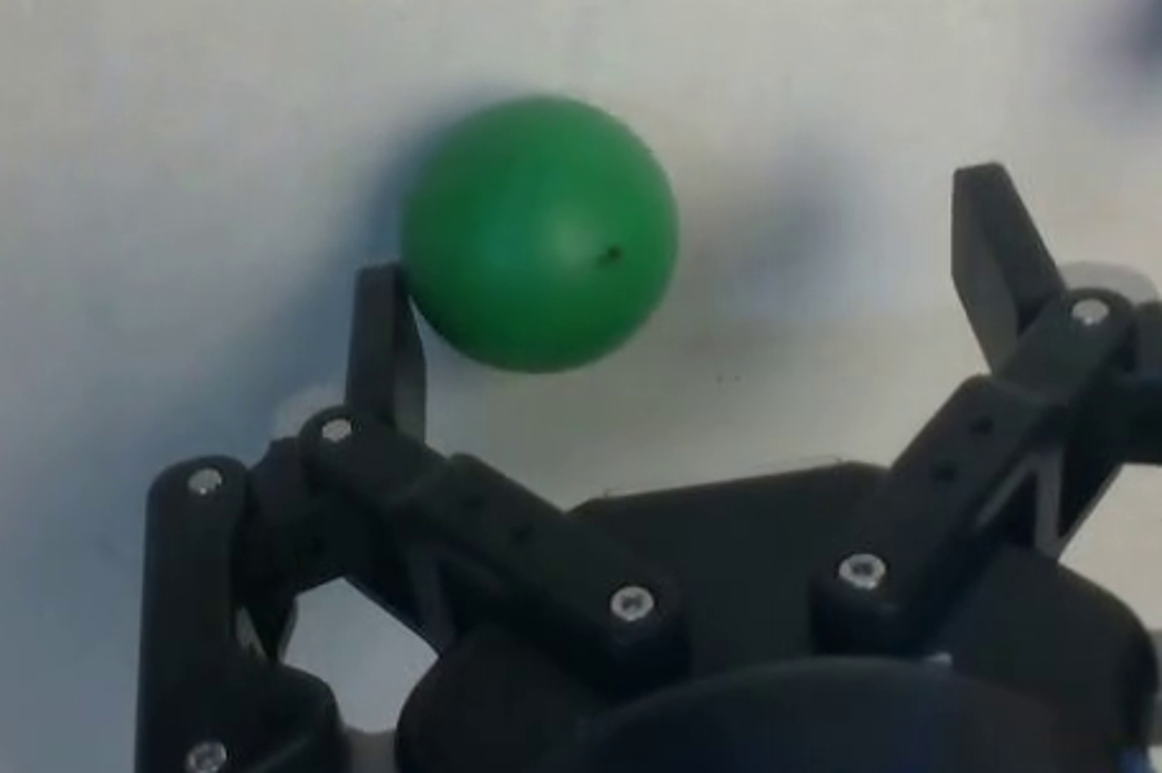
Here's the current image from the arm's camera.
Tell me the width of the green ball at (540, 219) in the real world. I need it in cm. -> 4.1
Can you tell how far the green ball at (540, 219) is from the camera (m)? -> 0.218
